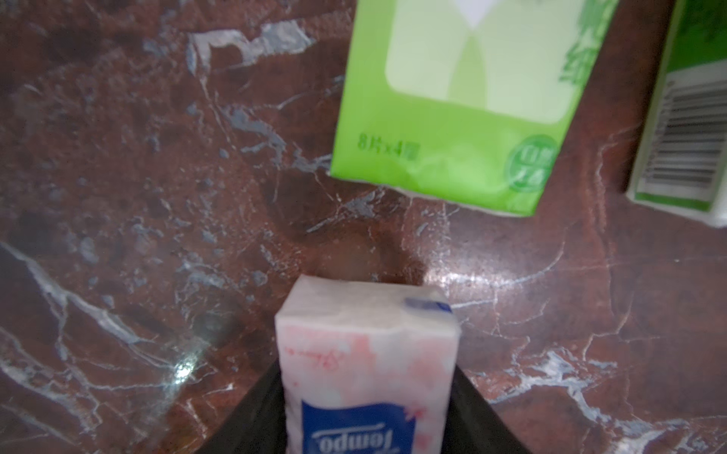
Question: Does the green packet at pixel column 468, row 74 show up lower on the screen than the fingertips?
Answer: nope

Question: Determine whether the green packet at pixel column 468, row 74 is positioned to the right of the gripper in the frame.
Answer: yep

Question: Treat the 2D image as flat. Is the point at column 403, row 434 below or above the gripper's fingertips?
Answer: below

